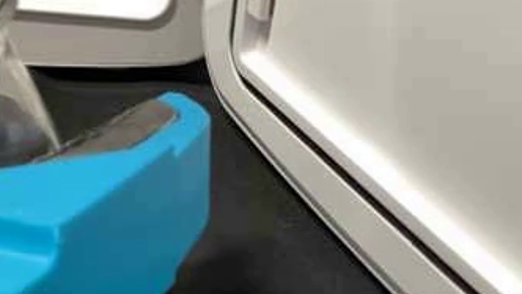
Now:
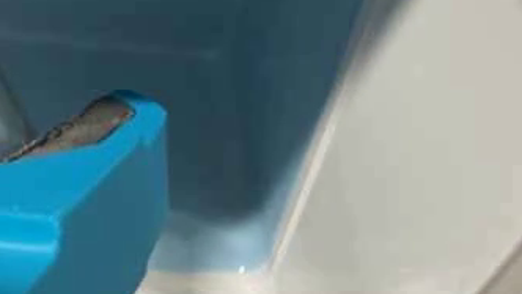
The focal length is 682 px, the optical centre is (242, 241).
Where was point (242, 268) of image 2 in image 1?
out of view
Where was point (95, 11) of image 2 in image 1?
out of view
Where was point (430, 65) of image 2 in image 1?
out of view
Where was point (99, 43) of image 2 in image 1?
out of view
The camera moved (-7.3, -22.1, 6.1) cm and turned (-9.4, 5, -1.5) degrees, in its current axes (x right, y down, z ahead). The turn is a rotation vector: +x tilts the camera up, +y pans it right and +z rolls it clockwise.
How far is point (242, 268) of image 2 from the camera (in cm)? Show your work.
Same point in image 1: out of view, so can't triangulate
Estimated depth: about 25.8 cm
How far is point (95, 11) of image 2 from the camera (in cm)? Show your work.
Same point in image 1: out of view, so can't triangulate
Estimated depth: about 30.4 cm
